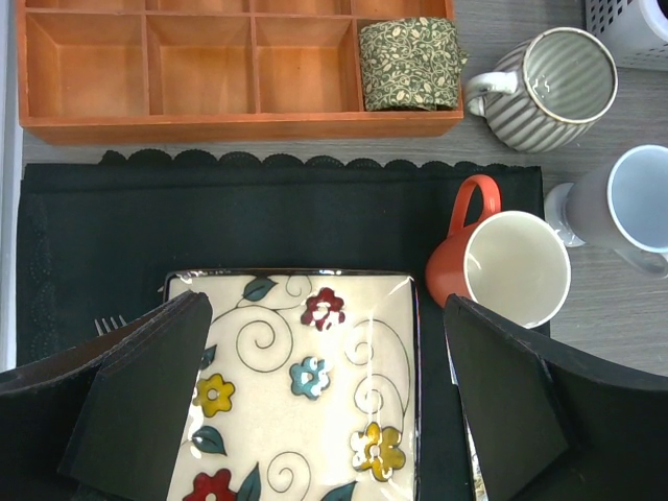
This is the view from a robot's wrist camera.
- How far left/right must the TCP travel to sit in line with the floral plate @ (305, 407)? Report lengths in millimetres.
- Left: 21 millimetres
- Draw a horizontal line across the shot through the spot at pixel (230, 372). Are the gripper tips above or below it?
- Above
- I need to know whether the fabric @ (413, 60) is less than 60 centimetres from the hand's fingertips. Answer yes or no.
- Yes
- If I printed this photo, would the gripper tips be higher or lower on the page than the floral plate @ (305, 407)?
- Higher
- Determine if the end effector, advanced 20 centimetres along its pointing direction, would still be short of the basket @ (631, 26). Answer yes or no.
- Yes
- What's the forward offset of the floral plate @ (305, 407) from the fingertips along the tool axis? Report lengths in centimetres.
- 3.8 centimetres
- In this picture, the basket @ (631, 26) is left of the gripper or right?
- Right
